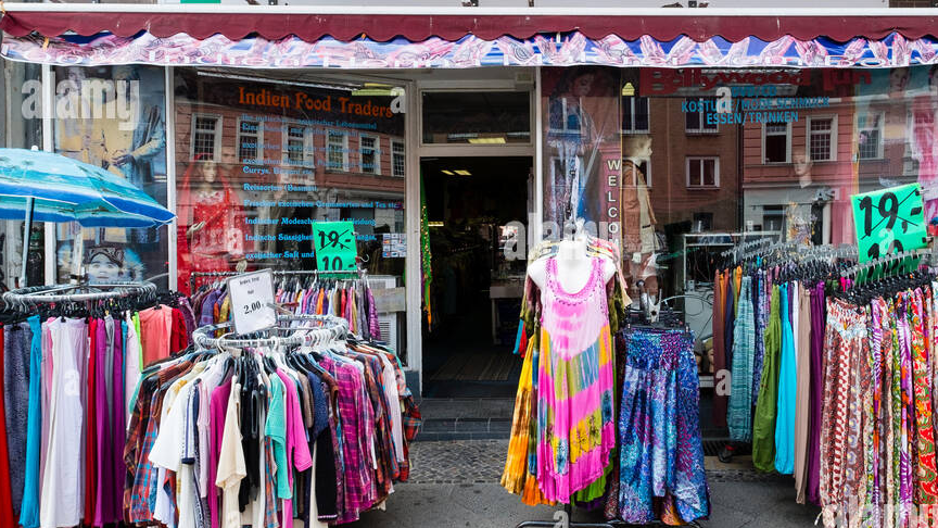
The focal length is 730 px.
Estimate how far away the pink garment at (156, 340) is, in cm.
444.5
